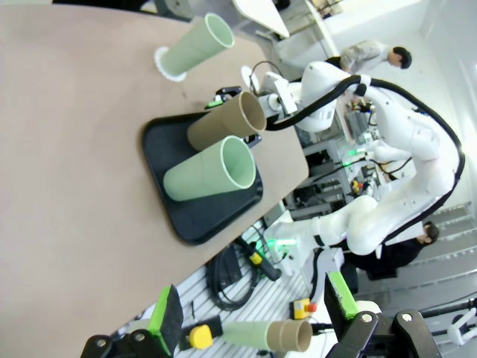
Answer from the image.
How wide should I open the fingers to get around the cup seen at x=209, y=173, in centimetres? 7 centimeters.
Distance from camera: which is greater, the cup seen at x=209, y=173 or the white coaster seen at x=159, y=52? The white coaster.
